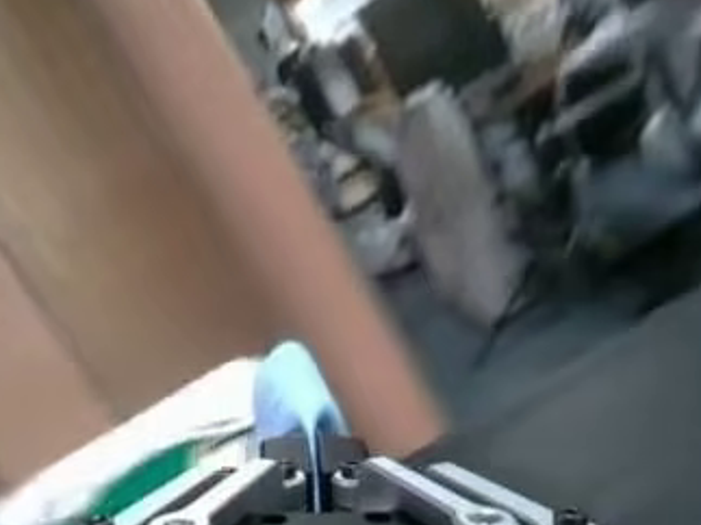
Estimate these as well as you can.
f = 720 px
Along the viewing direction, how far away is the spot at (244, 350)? 188 cm.
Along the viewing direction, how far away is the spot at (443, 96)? 238 cm.
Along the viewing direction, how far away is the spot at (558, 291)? 252 cm.
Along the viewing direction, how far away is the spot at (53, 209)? 164 cm.
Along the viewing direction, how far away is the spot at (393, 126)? 287 cm.
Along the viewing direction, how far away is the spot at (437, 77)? 222 cm.
